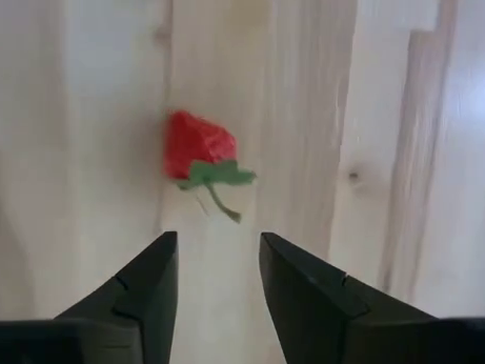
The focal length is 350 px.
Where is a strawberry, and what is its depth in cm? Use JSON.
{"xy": [200, 152], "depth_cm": 16.7}
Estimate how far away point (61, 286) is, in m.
0.20
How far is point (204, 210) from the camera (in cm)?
19.7
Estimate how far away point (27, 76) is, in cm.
16.3
